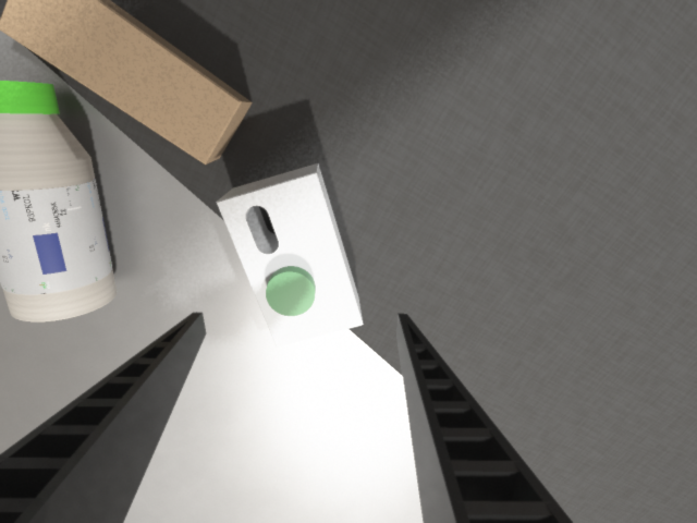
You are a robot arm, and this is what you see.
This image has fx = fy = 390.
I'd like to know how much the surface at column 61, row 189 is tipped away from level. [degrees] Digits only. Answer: 55
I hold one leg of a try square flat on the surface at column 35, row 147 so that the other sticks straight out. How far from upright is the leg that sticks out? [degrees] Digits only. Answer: 48
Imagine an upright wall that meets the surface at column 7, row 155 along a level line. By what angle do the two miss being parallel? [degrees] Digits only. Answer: 60
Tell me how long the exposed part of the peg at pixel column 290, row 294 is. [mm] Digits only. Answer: 8
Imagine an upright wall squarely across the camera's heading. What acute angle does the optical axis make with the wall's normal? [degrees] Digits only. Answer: 69
